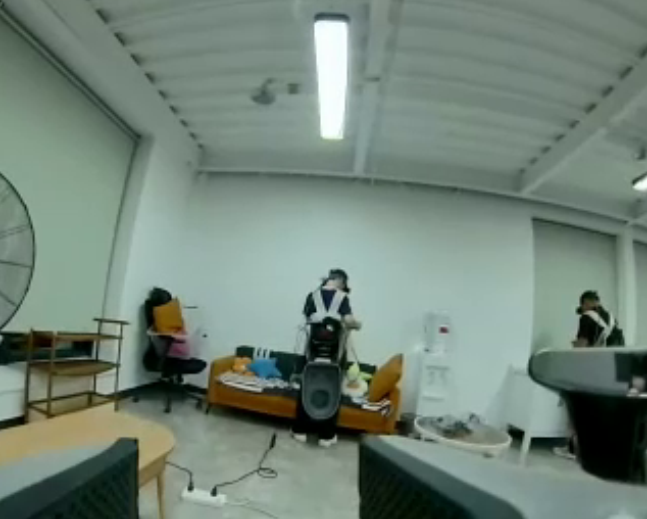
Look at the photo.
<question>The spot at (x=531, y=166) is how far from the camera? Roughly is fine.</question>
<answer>3.1 metres.</answer>
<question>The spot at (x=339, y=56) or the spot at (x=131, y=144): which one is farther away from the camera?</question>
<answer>The spot at (x=131, y=144).</answer>
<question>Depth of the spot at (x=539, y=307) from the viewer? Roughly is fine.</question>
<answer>3.3 metres.</answer>
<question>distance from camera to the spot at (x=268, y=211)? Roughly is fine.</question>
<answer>3.5 metres.</answer>
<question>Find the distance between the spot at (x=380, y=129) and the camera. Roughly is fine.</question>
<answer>2.9 metres.</answer>
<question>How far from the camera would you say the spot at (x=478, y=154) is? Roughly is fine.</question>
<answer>3.1 metres.</answer>
